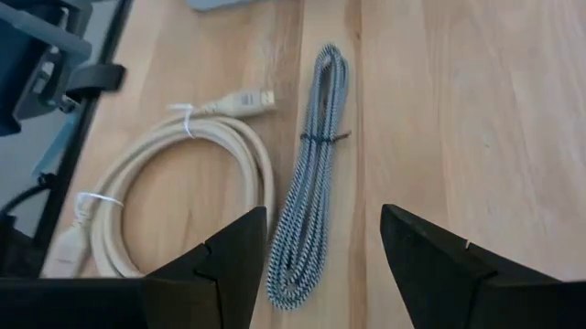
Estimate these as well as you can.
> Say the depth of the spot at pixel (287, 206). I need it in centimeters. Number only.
17.8
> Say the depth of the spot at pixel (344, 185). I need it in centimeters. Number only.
18.8
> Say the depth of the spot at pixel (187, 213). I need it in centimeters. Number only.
20.4
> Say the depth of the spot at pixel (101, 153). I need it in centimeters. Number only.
24.0
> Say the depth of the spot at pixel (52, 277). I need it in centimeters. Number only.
20.4
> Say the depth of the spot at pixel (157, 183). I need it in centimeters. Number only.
21.8
